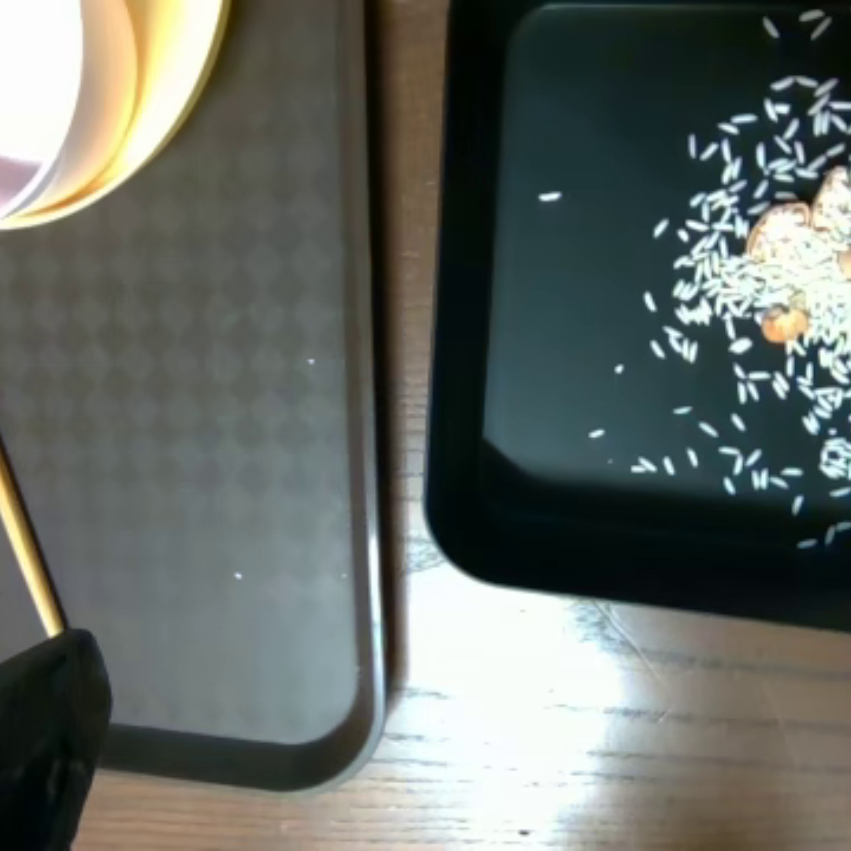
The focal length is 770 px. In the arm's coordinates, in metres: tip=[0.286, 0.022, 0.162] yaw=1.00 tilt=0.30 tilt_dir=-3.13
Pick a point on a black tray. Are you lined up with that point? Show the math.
Black tray: pixel (585, 83)
Spot straight below the gripper: (563, 435)
Error right in the picture ≈ 0.006 m
Error up in the picture ≈ 0.112 m
Picture right, in the arm's axes = (cos(yaw), sin(yaw)) = (cos(1.00), sin(1.00)) = (0.540, 0.841)
Picture up, in the arm's axes = (-sin(yaw), cos(yaw)) = (-0.841, 0.540)
Move = error right × picture right + error up × picture up = 0.006 × (0.540, 0.841) + 0.112 × (-0.841, 0.540) = (-0.091, 0.066) m
Target = tip + move = (0.286, 0.022) + (-0.091, 0.066) = (0.195, 0.088) m
Distance to move = √((-0.091)² + 0.066²) = 0.112 m
Lined up (within 0.02 m)? 0.112 ≥ 0.02, so no
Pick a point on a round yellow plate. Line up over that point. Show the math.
Round yellow plate: pixel (176, 69)
Spot straight below the gripper: (563, 435)
Error right in the picture ≈ -0.120 m
Error up in the picture ≈ 0.117 m
Picture right, in the arm's axes = (cos(yaw), sin(yaw)) = (cos(1.00), sin(1.00)) = (0.540, 0.841)
Picture up, in the arm's axes = (-sin(yaw), cos(yaw)) = (-0.841, 0.540)
Move = error right × picture right + error up × picture up = -0.120 × (0.540, 0.841) + 0.117 × (-0.841, 0.540) = (-0.163, -0.038) m
Target = tip + move = (0.286, 0.022) + (-0.163, -0.038) = (0.123, -0.016) m
Distance to move = √((-0.163)² + (-0.038)²) = 0.167 m
Already lined up (within 0.02 m)? 0.167 ≥ 0.02, so no
